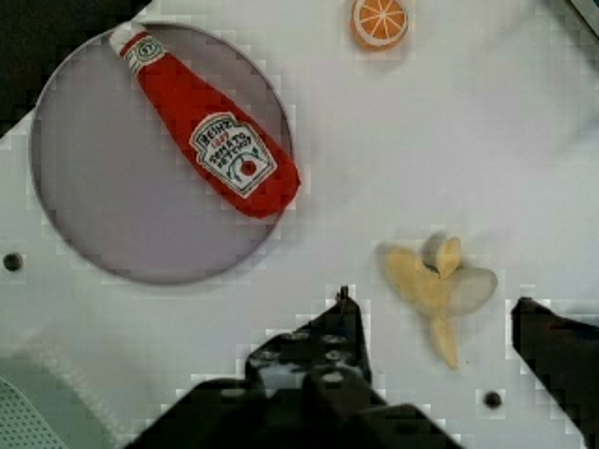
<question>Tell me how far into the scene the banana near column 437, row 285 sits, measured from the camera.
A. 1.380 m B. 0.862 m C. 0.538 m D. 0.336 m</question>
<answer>C.</answer>
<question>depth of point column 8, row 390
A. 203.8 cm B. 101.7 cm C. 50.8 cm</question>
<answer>C.</answer>
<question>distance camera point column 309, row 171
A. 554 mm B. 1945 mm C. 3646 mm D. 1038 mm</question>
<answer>A.</answer>
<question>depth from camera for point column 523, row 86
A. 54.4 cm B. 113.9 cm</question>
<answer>A.</answer>
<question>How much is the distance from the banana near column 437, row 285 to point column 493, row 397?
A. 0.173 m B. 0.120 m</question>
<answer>B.</answer>
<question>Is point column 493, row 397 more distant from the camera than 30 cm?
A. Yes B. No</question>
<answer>A.</answer>
